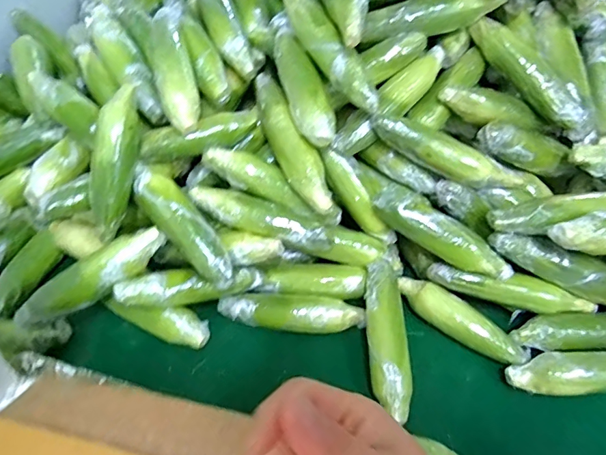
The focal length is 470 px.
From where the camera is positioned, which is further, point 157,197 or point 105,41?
point 105,41

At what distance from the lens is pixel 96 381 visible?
40.7 cm

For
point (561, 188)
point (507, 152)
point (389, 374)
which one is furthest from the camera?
point (561, 188)

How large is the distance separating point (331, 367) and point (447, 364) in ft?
0.566

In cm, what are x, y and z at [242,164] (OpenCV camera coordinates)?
(-8.8, -9.2, 68.1)

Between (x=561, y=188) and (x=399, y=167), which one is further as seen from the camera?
(x=561, y=188)

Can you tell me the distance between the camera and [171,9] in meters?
0.735

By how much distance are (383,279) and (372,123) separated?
0.229 metres

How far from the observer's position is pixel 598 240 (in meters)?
0.608

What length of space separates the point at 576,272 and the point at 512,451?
0.872 ft

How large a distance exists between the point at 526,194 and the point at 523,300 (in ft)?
0.519

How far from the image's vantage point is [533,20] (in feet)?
2.501

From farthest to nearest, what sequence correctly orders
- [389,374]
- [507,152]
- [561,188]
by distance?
[561,188]
[507,152]
[389,374]

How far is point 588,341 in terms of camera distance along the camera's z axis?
0.688 meters

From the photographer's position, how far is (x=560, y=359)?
652 millimetres

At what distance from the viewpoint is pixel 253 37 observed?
29.31 inches

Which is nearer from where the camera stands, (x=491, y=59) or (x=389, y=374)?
(x=389, y=374)

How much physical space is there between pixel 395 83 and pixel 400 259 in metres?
0.288

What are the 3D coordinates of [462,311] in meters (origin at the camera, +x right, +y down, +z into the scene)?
(0.239, 0.127, 0.704)

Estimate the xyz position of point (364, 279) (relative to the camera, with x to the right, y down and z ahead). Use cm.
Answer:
(9.5, 8.0, 72.5)

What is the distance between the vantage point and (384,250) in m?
0.741

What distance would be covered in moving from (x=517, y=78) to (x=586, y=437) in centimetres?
53.1

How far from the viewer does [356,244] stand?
73.7 cm
